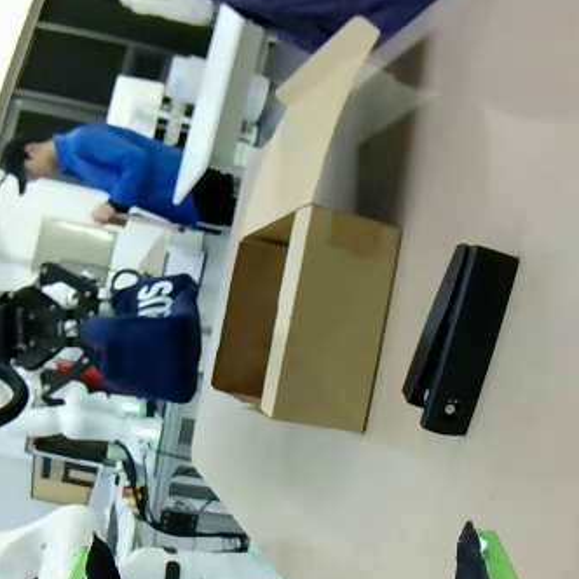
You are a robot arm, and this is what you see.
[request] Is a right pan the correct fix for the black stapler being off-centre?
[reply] yes
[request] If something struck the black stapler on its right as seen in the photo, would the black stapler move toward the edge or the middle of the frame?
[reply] the middle
